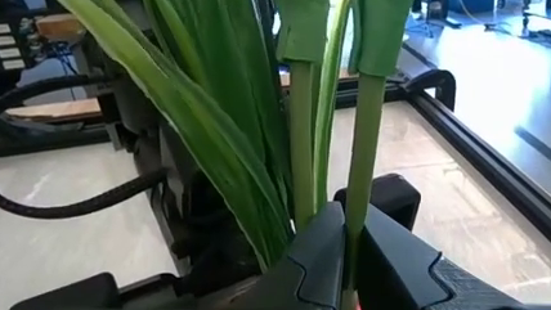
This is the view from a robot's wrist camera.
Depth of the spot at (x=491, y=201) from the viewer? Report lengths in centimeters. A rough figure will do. 36 centimeters
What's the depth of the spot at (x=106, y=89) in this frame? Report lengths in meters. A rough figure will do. 0.20 meters
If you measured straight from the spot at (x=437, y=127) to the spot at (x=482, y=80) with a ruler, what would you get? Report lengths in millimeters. 2584 millimeters
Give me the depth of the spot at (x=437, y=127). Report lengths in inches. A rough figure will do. 19 inches
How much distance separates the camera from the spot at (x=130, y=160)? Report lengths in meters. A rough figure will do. 0.50 meters
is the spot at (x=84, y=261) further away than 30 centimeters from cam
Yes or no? yes
